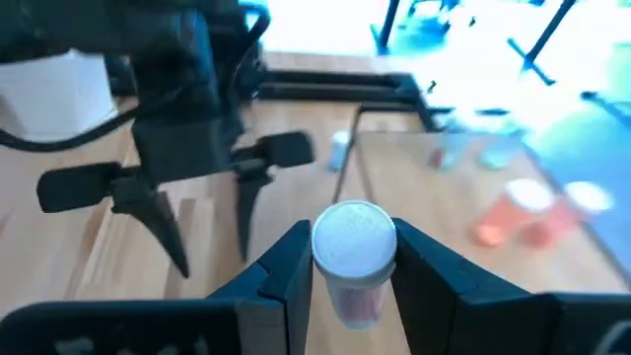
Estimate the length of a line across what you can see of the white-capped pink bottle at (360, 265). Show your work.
Real size ≈ 2.2 cm
Endpoints: (315, 265), (395, 265)
Apparent size = 395 - 315 = 80 px
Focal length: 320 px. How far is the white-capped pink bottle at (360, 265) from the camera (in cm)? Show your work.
Depth = focal length × real size / apparent size = 320 × 2.2 / 80 = 8.8 cm
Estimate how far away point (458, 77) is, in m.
2.49
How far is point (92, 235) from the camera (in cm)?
37.7
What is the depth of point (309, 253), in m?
0.09
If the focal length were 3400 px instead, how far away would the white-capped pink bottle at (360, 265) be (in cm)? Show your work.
Depth = focal length × real size / apparent size = 3400 × 2.2 / 80 = 93.5 cm
